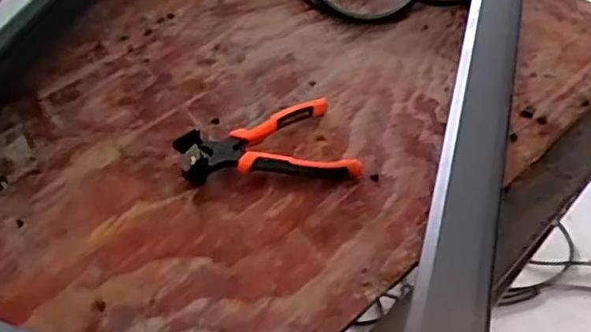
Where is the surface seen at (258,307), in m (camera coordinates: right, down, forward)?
(-0.030, 0.113, 0.469)

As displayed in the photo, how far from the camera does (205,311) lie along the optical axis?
46.2cm

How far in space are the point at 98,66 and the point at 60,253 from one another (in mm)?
235

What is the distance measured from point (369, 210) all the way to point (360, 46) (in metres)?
0.237

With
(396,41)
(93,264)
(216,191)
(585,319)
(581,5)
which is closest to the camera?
(93,264)

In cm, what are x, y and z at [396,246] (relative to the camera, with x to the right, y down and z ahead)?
(8.7, 6.9, 51.5)

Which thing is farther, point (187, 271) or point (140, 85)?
point (140, 85)

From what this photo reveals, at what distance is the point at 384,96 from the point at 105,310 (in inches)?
14.09

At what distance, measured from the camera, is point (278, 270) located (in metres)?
0.489

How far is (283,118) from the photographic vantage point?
584 mm

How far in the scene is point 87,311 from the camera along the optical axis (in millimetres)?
457

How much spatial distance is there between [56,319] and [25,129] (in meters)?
0.206

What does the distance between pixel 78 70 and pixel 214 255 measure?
0.893 ft

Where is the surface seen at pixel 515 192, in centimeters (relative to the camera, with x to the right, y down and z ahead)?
(21.7, 2.6, 59.1)

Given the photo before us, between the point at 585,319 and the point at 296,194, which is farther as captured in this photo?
the point at 585,319

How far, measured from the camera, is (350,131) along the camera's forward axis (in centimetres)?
59.9

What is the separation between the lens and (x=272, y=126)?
58.2 cm

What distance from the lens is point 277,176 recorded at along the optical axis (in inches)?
21.35

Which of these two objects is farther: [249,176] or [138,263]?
[249,176]

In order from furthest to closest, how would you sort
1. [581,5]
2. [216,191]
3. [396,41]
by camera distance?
[581,5] > [396,41] > [216,191]

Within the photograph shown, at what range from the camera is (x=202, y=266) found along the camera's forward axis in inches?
19.19

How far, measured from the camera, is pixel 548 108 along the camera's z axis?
64.0 cm

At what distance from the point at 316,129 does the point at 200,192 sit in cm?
13.8
